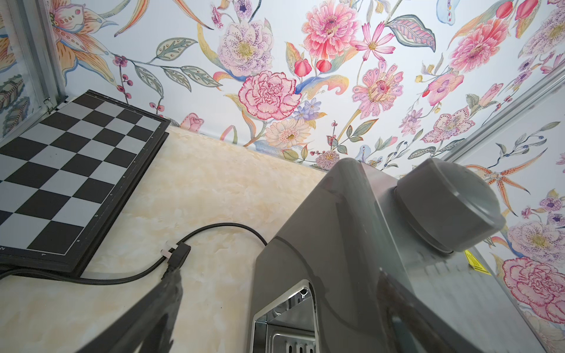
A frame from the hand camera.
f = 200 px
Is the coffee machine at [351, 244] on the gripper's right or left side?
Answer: Right.
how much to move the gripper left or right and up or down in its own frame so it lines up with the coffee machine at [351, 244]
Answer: Right: 2.1 in, then down: 0.9 in.
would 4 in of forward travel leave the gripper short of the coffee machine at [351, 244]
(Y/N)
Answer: N.
